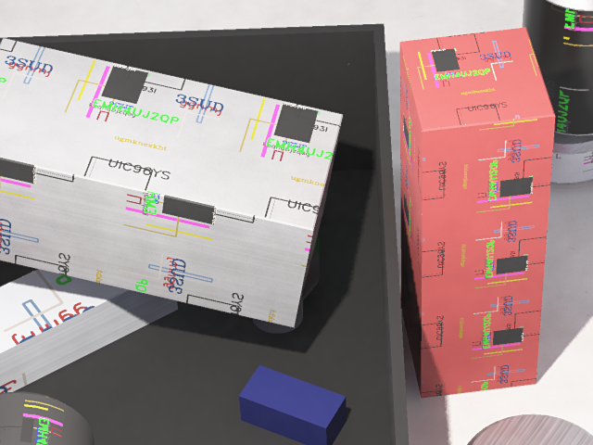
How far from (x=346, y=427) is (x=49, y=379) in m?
0.180

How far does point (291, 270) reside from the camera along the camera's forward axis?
3.493 feet

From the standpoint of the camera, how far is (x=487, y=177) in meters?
1.003

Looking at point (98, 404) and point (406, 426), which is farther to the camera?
point (98, 404)

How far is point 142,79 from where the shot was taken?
1.110m

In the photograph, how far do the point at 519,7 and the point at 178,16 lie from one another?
0.243 m

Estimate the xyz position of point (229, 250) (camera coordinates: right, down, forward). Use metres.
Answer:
(-0.037, 0.016, 1.063)

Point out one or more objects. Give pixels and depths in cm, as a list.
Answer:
- box (473, 209): 101.8 cm

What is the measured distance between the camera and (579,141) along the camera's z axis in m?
1.221

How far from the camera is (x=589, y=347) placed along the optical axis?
114.8 centimetres

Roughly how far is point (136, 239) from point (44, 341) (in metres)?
0.101

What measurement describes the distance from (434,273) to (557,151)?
0.677 ft

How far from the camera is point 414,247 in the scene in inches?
42.04

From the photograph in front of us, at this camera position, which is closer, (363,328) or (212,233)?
(212,233)

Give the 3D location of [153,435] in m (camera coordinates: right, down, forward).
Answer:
(-0.082, 0.122, 1.111)

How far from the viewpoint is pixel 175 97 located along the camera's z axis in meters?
1.103

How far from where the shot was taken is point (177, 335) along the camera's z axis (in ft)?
3.819

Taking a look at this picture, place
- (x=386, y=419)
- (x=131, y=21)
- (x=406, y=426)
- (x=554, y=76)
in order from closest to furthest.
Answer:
(x=406, y=426), (x=386, y=419), (x=554, y=76), (x=131, y=21)
